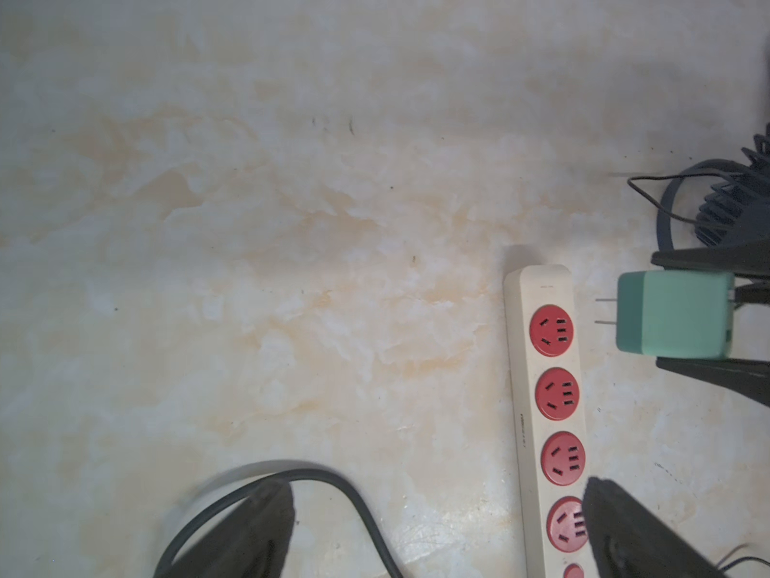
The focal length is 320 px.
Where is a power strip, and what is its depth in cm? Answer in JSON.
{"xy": [547, 388], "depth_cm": 24.1}
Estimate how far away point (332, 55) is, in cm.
25.3
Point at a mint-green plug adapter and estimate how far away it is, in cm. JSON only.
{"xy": [673, 306], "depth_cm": 14.1}
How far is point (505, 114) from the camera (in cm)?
28.1
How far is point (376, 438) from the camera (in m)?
0.24
